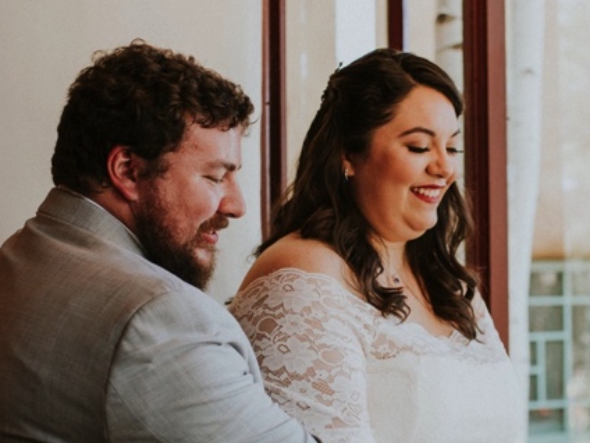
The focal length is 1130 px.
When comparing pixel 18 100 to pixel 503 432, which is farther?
pixel 18 100

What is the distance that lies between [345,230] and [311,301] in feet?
0.72

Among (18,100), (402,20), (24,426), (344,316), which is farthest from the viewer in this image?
(402,20)

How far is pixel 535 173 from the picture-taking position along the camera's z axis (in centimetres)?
335

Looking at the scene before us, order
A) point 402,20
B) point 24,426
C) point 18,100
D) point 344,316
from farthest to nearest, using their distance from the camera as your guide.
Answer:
point 402,20
point 18,100
point 344,316
point 24,426

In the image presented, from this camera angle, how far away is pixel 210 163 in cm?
165

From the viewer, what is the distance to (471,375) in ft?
5.95

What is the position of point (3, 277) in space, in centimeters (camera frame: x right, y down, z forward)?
(-38, 7, 151)

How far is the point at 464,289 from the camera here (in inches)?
79.9

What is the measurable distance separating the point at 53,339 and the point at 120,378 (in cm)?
11

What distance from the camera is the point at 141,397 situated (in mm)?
1352

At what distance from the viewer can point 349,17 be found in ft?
10.4

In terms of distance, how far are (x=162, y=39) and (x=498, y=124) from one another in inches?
31.8

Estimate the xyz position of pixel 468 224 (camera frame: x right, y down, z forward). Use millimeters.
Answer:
(328, 6, 2116)

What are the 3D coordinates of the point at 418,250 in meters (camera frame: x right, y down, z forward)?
(0.23, 0.05, 2.06)

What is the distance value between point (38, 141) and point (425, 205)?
102 centimetres

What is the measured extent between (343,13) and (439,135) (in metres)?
1.33

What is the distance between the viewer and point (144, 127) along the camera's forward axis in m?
1.59

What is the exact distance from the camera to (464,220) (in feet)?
6.93

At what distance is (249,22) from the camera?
8.93ft

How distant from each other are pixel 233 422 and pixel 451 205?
860 mm

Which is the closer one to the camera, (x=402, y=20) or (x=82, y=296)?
(x=82, y=296)

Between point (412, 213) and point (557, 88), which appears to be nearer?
point (412, 213)
